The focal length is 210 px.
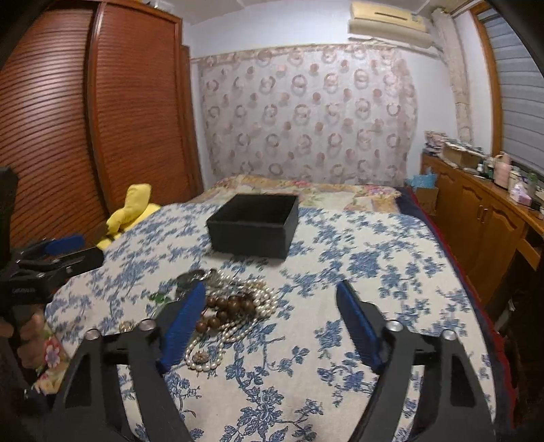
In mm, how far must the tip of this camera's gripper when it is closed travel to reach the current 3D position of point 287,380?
106

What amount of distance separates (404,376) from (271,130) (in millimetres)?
2260

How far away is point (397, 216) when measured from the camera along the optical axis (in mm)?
413

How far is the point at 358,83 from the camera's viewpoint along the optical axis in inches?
61.18

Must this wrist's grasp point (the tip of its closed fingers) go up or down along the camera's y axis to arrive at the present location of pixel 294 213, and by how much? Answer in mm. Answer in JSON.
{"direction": "up", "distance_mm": 64}

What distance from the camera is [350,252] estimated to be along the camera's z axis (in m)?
0.317

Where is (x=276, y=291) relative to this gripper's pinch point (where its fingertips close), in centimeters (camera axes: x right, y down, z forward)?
(0.7, 4.3, 13.2)

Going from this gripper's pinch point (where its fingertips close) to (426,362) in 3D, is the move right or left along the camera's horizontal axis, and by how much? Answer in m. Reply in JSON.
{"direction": "right", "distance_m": 0.060}

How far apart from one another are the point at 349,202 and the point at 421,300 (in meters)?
1.043

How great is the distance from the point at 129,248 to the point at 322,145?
2021 millimetres

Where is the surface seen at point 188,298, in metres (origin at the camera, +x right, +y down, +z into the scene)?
(-0.039, 0.032, 0.089)

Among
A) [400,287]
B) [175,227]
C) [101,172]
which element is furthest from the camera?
[101,172]

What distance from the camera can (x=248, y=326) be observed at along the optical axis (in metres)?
0.213

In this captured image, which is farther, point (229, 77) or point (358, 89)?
point (229, 77)

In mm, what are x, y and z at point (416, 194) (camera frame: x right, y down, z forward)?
(1252, -302, 1468)

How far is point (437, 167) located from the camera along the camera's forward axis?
1.389m

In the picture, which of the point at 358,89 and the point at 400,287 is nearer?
the point at 400,287

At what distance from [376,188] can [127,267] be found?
148.5 centimetres

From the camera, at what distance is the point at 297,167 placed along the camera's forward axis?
216.1cm

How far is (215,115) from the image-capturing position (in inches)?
81.10

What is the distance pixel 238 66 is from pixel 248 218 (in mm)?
2177

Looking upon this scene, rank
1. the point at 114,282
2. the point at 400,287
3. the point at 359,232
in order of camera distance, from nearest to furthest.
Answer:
the point at 400,287
the point at 114,282
the point at 359,232

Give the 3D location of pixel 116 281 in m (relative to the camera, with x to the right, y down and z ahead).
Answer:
(-0.266, 0.090, 0.282)

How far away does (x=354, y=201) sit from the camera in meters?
1.193

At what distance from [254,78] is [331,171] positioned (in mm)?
1301

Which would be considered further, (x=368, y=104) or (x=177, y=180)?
(x=368, y=104)

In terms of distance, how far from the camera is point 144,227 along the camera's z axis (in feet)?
1.485
